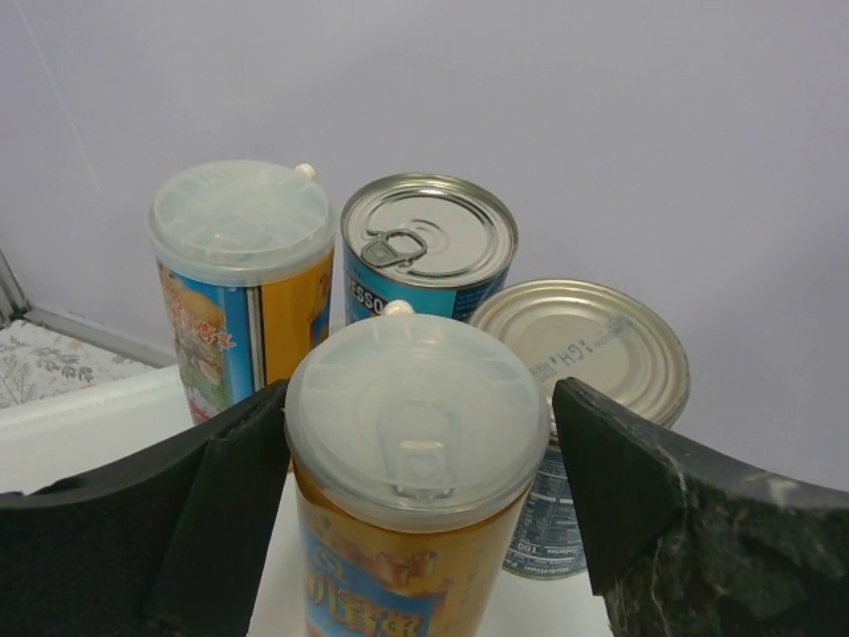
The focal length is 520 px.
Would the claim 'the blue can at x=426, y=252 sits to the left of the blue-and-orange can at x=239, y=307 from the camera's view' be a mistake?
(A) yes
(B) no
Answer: A
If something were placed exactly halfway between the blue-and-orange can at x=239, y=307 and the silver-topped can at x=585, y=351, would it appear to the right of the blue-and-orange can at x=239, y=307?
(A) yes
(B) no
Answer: A
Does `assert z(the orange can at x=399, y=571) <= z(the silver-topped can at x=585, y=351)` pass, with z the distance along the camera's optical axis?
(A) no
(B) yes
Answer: B
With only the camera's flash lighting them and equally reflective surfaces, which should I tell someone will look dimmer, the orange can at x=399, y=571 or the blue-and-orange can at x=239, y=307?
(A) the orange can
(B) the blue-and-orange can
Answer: B
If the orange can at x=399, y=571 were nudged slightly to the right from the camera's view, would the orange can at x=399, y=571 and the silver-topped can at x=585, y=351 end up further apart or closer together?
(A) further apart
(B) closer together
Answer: B
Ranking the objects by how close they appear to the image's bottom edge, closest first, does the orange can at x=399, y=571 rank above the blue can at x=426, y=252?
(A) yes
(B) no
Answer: A
